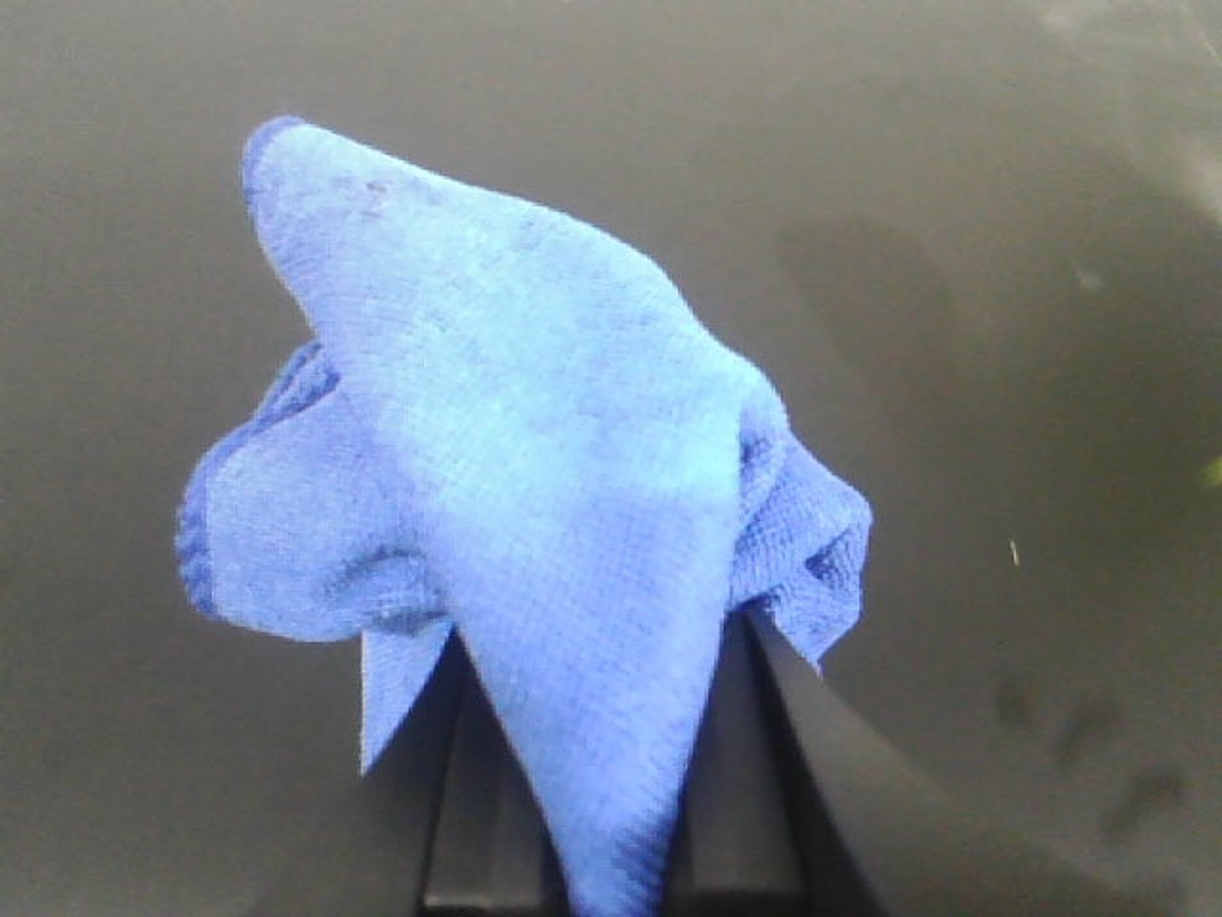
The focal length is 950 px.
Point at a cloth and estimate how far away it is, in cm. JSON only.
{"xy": [518, 478], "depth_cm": 10.5}
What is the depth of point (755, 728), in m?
0.094
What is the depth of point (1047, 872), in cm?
6.6
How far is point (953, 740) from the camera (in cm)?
34.9
